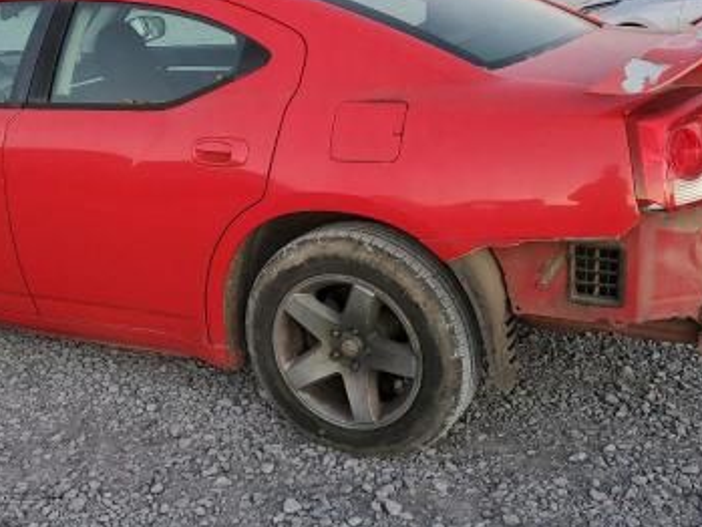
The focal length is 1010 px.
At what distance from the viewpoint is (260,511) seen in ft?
10.00

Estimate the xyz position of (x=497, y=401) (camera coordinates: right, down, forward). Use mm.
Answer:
(508, 480, 3633)

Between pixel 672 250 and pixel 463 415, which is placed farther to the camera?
pixel 463 415

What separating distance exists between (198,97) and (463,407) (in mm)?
1283

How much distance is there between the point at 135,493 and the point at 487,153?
150 cm

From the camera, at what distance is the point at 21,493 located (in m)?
3.16

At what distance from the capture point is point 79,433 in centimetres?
353

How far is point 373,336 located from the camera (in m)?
3.15

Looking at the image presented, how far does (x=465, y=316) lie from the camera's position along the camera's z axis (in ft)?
10.00

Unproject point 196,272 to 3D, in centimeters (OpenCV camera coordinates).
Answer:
(-52, 3, 334)

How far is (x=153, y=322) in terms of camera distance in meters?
3.52

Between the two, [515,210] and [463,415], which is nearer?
[515,210]

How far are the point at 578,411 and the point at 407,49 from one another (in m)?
1.39

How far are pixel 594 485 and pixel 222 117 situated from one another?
159 centimetres

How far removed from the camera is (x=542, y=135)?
2.78m

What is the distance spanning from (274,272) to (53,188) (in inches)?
35.3

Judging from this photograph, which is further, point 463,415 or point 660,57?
point 463,415

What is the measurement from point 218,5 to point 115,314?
1154mm

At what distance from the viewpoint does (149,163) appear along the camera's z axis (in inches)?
129

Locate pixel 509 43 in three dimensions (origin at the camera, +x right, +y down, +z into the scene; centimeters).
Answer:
(52, -73, 338)

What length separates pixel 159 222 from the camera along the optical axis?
10.9 feet
